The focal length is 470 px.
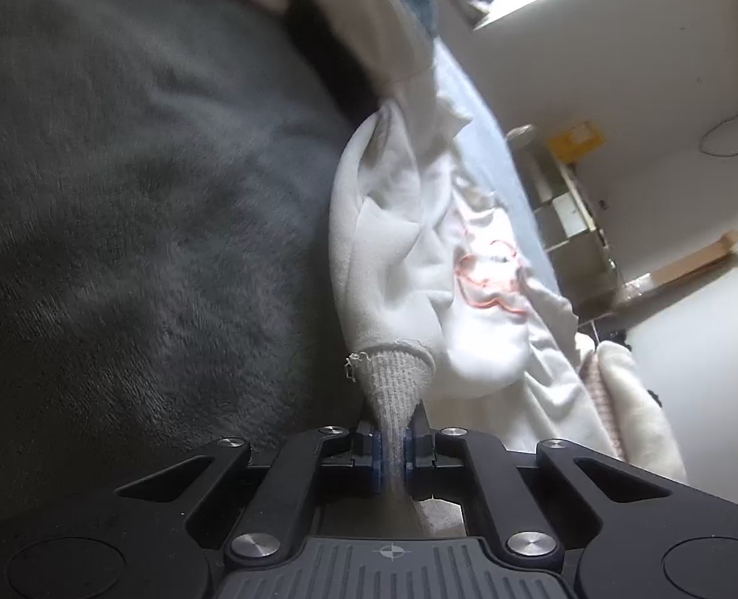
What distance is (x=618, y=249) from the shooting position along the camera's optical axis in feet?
7.144

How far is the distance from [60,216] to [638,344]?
2.167m

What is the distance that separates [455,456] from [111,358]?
0.344 ft

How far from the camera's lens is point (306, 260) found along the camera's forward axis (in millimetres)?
233

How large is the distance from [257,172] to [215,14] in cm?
13.3

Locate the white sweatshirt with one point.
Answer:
(392, 240)

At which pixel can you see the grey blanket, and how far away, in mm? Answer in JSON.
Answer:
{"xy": [81, 203], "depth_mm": 133}

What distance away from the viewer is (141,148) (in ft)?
0.535

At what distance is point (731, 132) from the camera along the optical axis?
2.013 metres

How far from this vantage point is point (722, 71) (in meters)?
1.857

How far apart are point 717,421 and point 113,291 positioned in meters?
2.000

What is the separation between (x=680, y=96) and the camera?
2017 millimetres

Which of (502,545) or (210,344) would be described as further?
(210,344)

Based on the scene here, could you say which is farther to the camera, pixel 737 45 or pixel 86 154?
pixel 737 45

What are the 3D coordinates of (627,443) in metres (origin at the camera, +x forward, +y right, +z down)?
(0.534, 0.343, 0.193)

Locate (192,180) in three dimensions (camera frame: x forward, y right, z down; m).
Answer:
(0.182, -0.074, -0.050)

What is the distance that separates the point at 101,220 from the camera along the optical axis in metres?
0.139

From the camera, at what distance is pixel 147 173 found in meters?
0.162

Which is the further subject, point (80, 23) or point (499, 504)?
point (80, 23)
